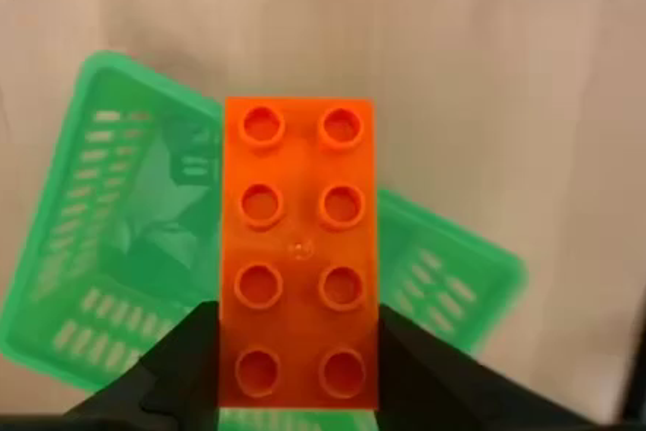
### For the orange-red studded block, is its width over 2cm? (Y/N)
Y

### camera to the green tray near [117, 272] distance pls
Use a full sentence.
The depth of the green tray near [117, 272] is 22.1cm.

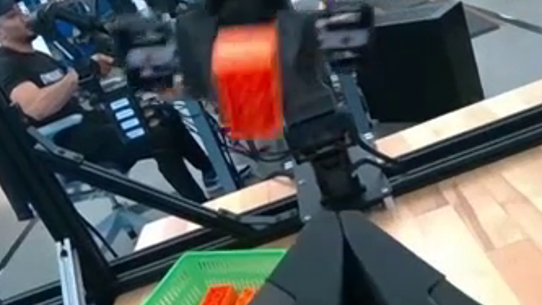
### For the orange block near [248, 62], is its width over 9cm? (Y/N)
N

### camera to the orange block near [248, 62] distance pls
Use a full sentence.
The depth of the orange block near [248, 62] is 30.1cm.

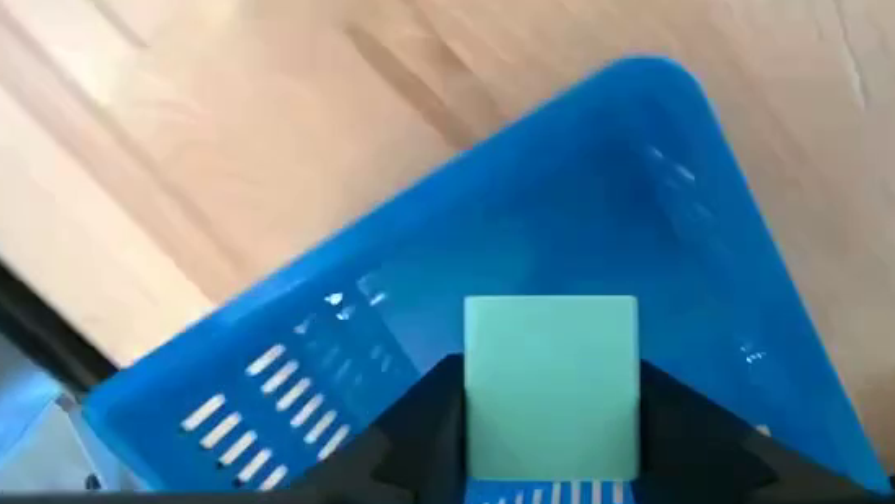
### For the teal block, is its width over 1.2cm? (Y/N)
Y

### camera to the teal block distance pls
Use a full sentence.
The depth of the teal block is 8.7cm.

